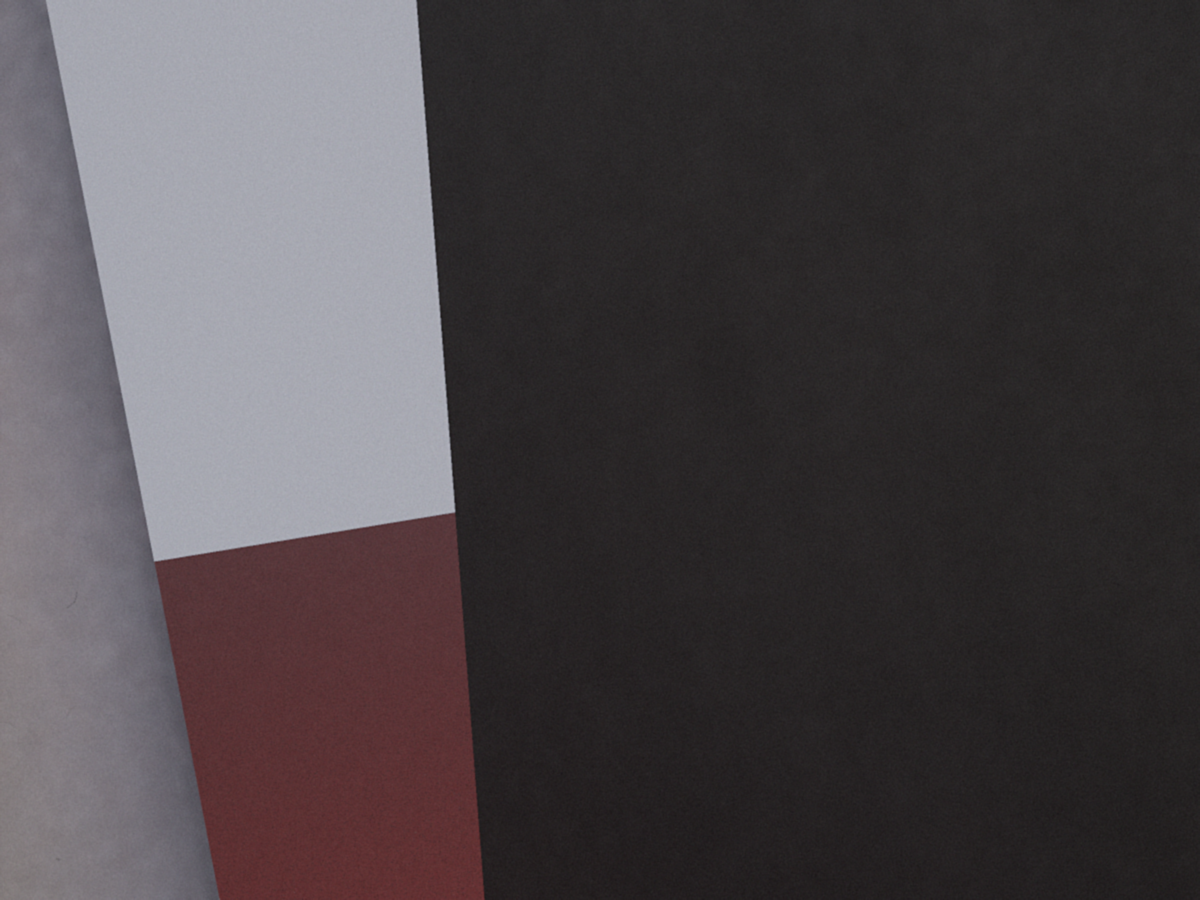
Estimate, in the real 3D scene, the distance from point (x=194, y=869) to point (x=702, y=138). (Unit: centimeters) Answer in a sentence.

Taking depth into account, point (x=194, y=869) and point (x=702, y=138) are 40.4 cm apart.

Estimate, in the real 3D scene, the distance from point (x=842, y=771) to point (x=117, y=674). (Unit: centimeters) Answer in a sentence.

Taking depth into account, point (x=842, y=771) and point (x=117, y=674) are 37.1 cm apart.

Estimate, in the real 3D scene, the distance from point (x=138, y=861) to point (x=70, y=662). (Unit: centimeters) Answer in a sentence.

Taking depth into account, point (x=138, y=861) and point (x=70, y=662) are 4.2 cm apart.

Which of point (x=702, y=138) and point (x=117, y=674) is the camera farther from? Answer in a sentence.

Between point (x=702, y=138) and point (x=117, y=674), the greater distance from the camera belongs to point (x=702, y=138).

